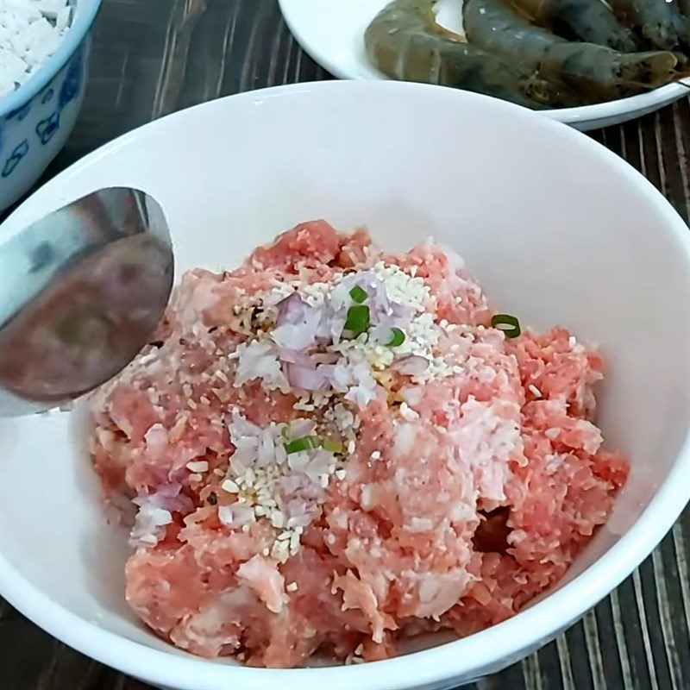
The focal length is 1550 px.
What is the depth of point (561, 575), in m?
0.397
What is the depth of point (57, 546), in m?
0.411
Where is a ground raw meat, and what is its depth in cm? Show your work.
Position in the image: (345, 454)
Opposite edges: (99, 471), (599, 436)
Size in pixels = √((599 − 99)² + (471 − 436)²) = 501 px
Physical size ≈ 13.0 cm
Distance from the camera = focal length × physical size / size in pixels = 1550 × 13.0 / 501 = 40.2 cm
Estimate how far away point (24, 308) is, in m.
0.430
